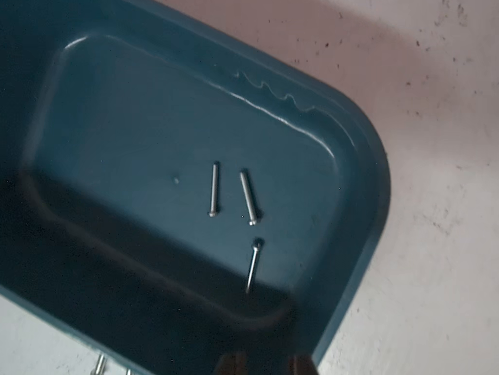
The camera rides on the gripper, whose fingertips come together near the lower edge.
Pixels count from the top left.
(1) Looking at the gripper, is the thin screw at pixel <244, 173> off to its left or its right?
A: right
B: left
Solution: B
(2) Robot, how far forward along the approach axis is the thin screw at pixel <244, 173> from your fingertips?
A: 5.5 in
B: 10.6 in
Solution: A
